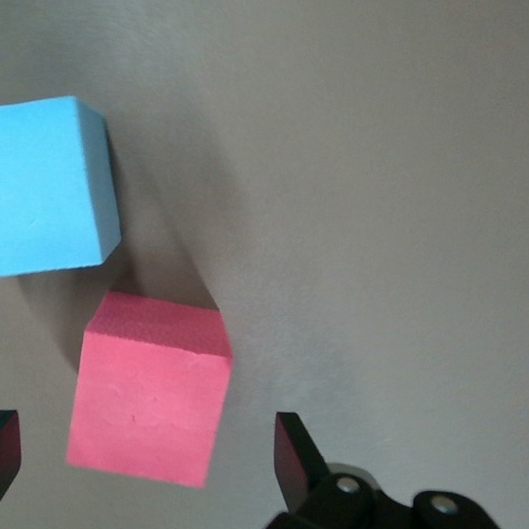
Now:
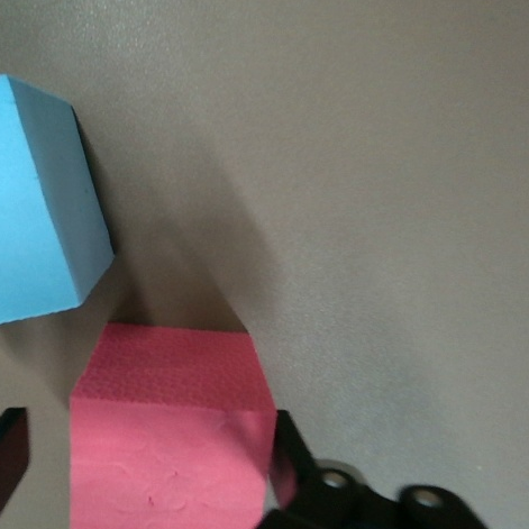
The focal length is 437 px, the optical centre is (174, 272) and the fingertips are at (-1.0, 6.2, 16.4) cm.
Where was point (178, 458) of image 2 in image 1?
[157, 386]
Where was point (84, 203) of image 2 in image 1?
[107, 192]
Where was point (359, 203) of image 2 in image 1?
[315, 218]
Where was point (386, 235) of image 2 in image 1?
[333, 245]
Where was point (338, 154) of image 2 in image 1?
[302, 179]
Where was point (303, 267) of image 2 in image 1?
[267, 264]
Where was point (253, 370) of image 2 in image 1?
[220, 334]
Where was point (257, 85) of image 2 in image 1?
[246, 120]
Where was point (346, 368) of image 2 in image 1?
[292, 348]
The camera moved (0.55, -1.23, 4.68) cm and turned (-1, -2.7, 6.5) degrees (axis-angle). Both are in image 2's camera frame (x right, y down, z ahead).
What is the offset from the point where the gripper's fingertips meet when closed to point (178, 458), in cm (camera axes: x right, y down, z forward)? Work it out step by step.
Same point in image 1: (157, 386)
Lens distortion: small
With the camera's turn undone = (157, 386) rotated by (1, 2.7, -6.5) degrees = (190, 378)
Parallax in y = 378 - 458 = -80 px
Pixels from centre = 378 - 272 = 106 px
Depth = (focal length × move down - pixels from centre × move ahead) / parallax = (437 × (-1.23) - 106 × 4.68) / (-80) = (-537.51 - 496.08) / (-80) = -1033.59 / (-80) = 12.9 cm
Right of the camera = (x - centre x) × depth / focal length = (178 - 174) × 12.9 / 437 = 0.1 cm
Down from the camera = (y - centre y) × depth / focal length = (458 - 272) × 12.9 / 437 = 5.5 cm
From the fingertips = (right, down, depth) - fingertips = (0.1, 5.5, 12.9) - (-1.0, 6.2, 16.4) = (1.1, -0.7, -3.5) cm
Between the fingers? maybe
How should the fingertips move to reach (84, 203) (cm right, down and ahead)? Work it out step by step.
Same point in image 1: (107, 192)
Lens distortion: small
With the camera's turn undone = (107, 192) rotated by (1, 2.7, -6.5) degrees = (119, 192)
Parallax in x = 119 - 84 = 35 px
Pixels from centre = 119 - 174 = -55 px
Depth = (focal length × move right - pixels from centre × move ahead) / parallax = (437 × 0.55 - (-55) × 4.68) / 35 = (240.35 - (-257.4)) / 35 = 497.75 / 35 = 14.2 cm
Right of the camera = (x - centre x) × depth / focal length = (84 - 174) × 14.2 / 437 = -2.9 cm
Down from the camera = (y - centre y) × depth / focal length = (203 - 272) × 14.2 / 437 = -2.2 cm
From the fingertips = (right, down, depth) - fingertips = (-2.9, -2.2, 14.2) - (-1.0, 6.2, 16.4) = (-1.9, -8.4, -2.2) cm
Between the fingers? no
